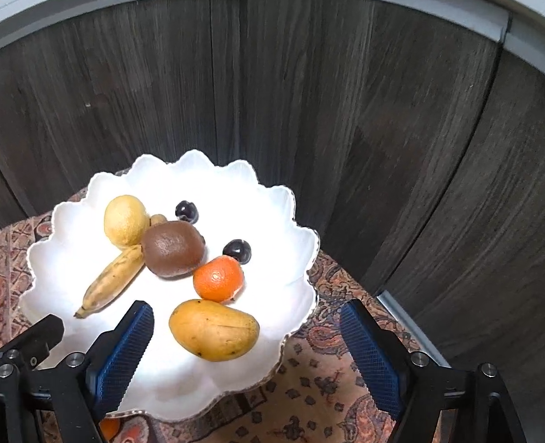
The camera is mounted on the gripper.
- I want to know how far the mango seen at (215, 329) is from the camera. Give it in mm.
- ~199 mm
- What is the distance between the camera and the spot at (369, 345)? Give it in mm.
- ~85 mm
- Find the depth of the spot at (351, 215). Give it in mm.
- ~334 mm
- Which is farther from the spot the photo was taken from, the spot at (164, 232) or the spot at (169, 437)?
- the spot at (164, 232)
